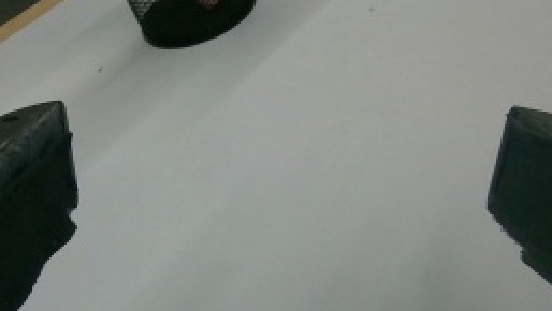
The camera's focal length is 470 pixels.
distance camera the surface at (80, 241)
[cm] The camera is separated from the surface at (80, 241) by 20.3 centimetres.
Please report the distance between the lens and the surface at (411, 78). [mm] The distance between the lens and the surface at (411, 78) is 223 millimetres.
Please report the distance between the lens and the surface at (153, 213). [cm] Seen from the camera, the surface at (153, 213) lies at a depth of 20.4 centimetres.
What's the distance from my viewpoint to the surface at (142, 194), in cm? Along the camera's viewing axis, the surface at (142, 194) is 21.4 centimetres out.
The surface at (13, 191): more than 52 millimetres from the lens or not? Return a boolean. True
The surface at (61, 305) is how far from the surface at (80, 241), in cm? The surface at (80, 241) and the surface at (61, 305) are 3.0 centimetres apart.
